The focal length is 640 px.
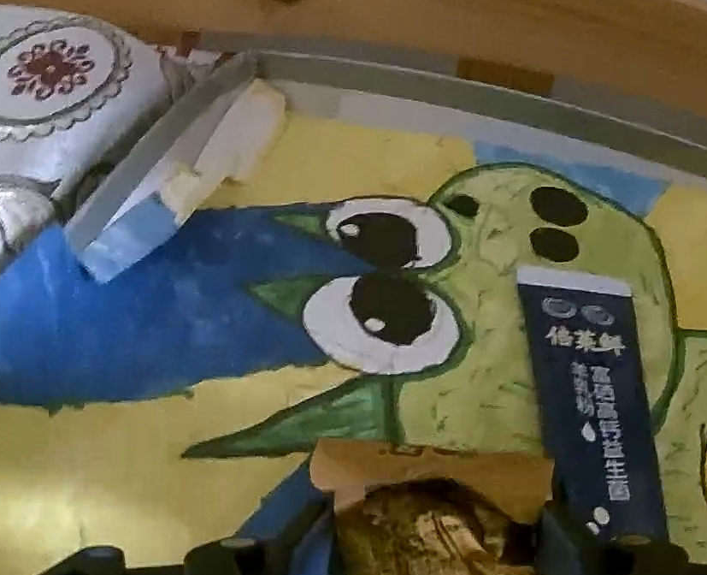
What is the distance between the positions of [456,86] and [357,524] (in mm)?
206

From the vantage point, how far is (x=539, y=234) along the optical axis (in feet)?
0.815

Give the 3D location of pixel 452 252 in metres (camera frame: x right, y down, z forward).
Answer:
(0.038, -0.014, 0.243)

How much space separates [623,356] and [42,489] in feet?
0.639

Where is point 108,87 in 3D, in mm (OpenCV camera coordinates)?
(-107, -88, 252)

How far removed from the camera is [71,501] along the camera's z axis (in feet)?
0.563

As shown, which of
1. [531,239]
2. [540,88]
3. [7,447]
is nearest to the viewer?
[7,447]

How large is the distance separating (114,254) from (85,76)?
8.8 centimetres

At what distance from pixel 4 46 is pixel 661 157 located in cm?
29.5

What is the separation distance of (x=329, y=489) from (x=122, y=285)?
0.120 metres

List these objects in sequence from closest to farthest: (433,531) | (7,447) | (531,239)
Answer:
1. (433,531)
2. (7,447)
3. (531,239)

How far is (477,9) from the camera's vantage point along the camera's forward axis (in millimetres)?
265

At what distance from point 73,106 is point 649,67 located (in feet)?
0.818

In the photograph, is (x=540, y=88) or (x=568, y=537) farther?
(x=540, y=88)

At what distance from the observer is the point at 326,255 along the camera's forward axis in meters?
0.244

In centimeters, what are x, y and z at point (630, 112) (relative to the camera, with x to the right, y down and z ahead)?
(12.6, -8.5, 26.8)

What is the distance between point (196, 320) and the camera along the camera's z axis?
222 millimetres

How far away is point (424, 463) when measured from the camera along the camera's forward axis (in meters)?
0.142

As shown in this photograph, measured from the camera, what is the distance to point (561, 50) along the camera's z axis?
26.4 cm

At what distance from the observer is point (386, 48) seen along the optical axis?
284 millimetres

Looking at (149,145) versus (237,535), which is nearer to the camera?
(237,535)

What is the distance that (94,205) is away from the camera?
0.222 metres

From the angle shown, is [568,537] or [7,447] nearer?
[568,537]
